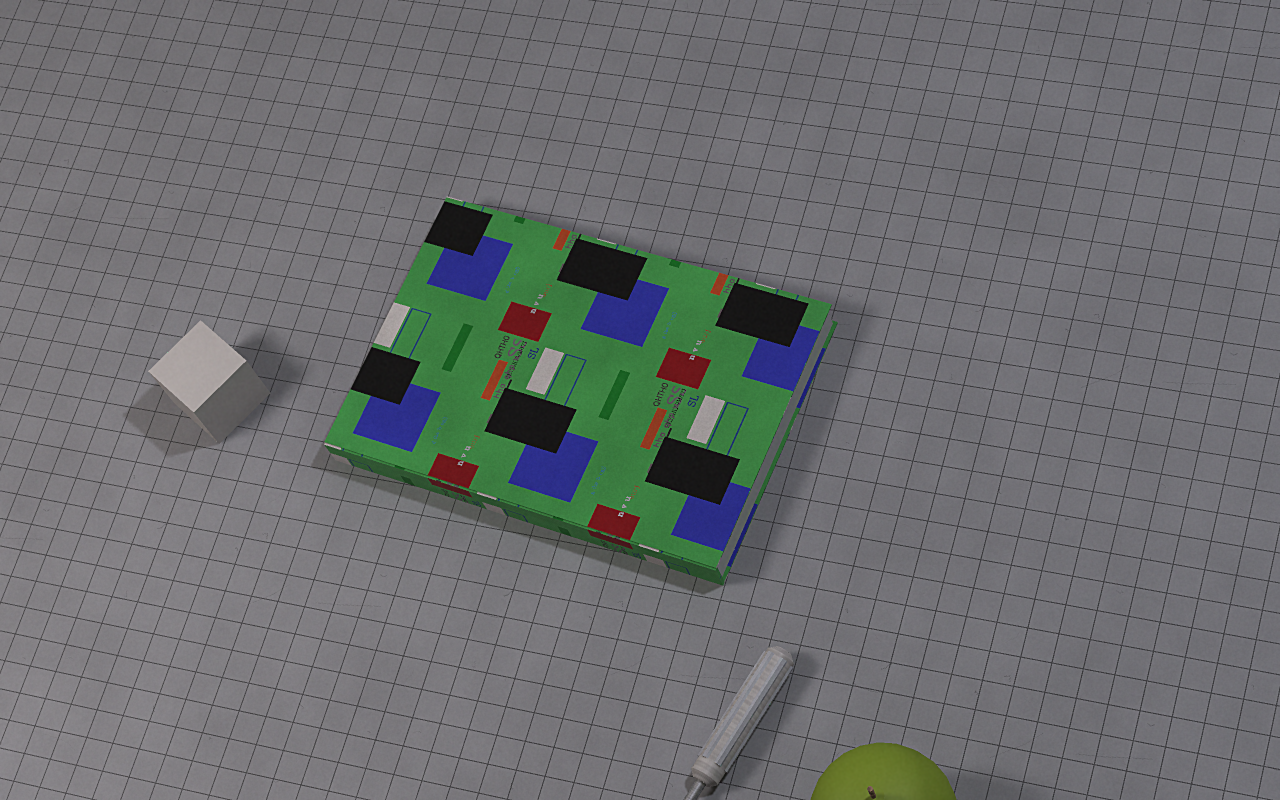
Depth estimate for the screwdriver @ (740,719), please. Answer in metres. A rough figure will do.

1.3 metres

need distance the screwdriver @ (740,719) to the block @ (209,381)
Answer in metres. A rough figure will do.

0.3 metres

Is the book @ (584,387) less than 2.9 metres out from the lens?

yes

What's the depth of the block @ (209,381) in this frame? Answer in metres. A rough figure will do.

1.5 metres

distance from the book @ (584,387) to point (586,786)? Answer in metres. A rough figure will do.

0.2 metres

